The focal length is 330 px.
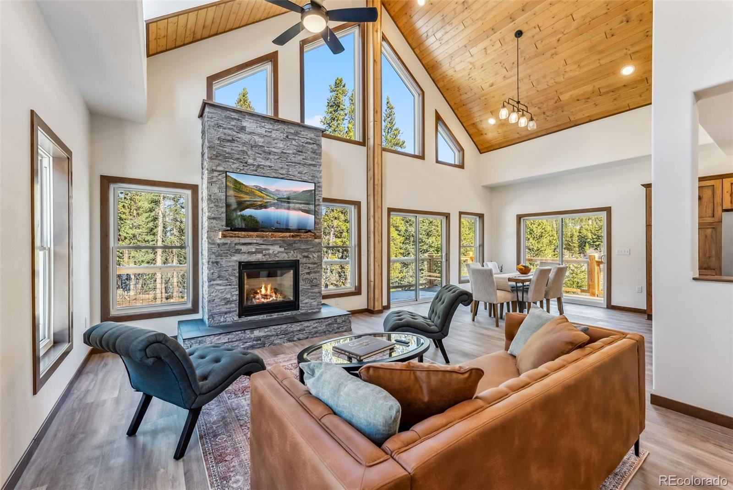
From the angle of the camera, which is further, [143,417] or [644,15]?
[644,15]

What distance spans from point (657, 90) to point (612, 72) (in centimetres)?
358

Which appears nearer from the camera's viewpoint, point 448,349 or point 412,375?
point 412,375

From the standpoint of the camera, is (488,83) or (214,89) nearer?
(214,89)

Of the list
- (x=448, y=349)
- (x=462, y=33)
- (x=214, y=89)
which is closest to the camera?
(x=448, y=349)

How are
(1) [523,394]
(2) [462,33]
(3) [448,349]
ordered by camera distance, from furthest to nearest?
(2) [462,33]
(3) [448,349]
(1) [523,394]

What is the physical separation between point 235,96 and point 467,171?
5.39 meters

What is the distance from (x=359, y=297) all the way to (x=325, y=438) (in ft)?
17.5

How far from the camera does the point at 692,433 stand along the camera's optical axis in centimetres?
231

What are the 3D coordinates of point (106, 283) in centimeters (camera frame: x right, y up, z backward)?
(-322, -47, -412)

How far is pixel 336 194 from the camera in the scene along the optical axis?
19.6 ft

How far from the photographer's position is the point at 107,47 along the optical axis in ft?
8.91

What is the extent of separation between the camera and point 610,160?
609 cm

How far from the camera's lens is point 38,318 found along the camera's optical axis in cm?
239

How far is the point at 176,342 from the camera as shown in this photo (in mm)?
2016

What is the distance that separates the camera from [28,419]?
2082mm

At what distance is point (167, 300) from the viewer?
457 centimetres

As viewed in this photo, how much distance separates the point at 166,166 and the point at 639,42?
708 centimetres

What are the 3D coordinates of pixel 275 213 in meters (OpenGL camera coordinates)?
(-1.29, 0.45, -4.75)

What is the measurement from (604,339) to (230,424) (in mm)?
2562

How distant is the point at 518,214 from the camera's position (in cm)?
803

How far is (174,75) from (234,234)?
2378 millimetres

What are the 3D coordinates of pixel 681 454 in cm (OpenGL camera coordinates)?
(197, -131, -209)
